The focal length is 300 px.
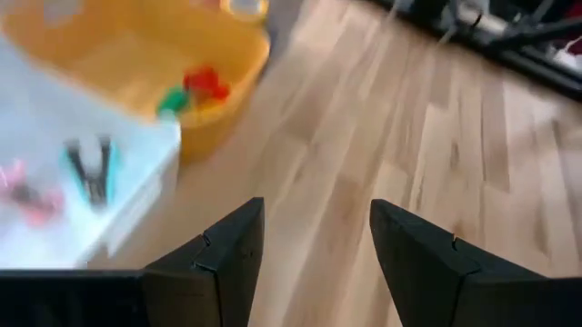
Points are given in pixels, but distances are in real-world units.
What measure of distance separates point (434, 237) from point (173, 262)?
2.41 inches

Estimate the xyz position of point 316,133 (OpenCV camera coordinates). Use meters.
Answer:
(0.028, -0.040, 0.357)

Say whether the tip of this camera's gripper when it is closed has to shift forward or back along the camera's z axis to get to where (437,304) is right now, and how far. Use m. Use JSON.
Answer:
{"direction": "back", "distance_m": 0.045}

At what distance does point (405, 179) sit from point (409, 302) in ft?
0.970

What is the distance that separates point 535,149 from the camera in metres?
0.450

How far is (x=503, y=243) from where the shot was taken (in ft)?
1.113

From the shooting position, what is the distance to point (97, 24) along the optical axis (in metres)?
0.321

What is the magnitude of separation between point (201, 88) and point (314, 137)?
5.42 inches

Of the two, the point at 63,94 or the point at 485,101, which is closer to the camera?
the point at 63,94

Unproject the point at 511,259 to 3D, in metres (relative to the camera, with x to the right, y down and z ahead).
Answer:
(0.248, 0.106, 0.331)

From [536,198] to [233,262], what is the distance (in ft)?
1.544

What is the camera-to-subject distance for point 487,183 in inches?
15.16

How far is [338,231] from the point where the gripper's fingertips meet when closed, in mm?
196

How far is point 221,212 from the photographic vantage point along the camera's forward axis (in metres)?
0.277

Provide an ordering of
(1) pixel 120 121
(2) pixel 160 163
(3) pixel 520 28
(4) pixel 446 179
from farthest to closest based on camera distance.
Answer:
(3) pixel 520 28, (4) pixel 446 179, (1) pixel 120 121, (2) pixel 160 163

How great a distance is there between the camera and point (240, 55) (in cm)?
32.9

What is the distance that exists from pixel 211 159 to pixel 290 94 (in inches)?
5.57

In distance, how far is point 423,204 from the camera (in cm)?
34.0

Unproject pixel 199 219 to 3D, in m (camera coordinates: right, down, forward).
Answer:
(-0.085, 0.049, 0.268)

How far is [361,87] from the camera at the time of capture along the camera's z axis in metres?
0.423

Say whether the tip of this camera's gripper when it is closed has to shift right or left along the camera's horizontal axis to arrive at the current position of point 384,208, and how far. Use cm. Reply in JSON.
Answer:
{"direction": "right", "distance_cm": 1.9}

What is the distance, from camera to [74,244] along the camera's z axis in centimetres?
22.6

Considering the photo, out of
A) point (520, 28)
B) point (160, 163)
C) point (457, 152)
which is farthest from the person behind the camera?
point (520, 28)

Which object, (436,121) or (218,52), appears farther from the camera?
(436,121)

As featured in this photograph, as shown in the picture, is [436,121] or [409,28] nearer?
[436,121]

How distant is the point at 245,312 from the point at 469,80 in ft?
1.849

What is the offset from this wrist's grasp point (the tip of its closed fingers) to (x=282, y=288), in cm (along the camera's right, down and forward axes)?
(-1.9, 8.7, 14.5)
